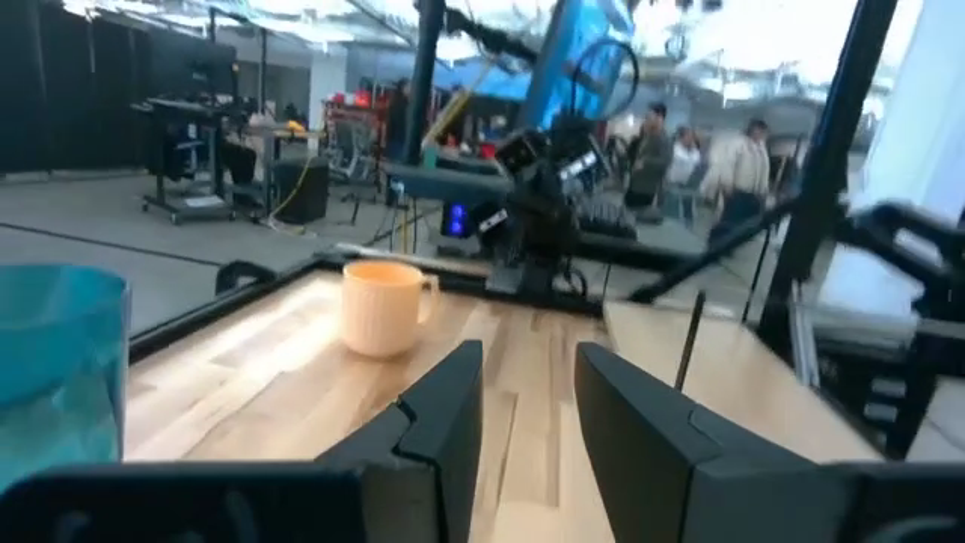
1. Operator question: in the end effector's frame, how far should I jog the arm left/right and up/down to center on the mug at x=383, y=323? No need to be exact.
left 11 centimeters, down 15 centimeters
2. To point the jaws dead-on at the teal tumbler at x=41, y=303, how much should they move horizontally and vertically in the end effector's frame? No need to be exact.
left 24 centimeters, down 4 centimeters
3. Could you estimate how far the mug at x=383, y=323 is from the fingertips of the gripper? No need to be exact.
39 centimeters
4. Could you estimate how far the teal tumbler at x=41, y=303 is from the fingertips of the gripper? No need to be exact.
27 centimeters
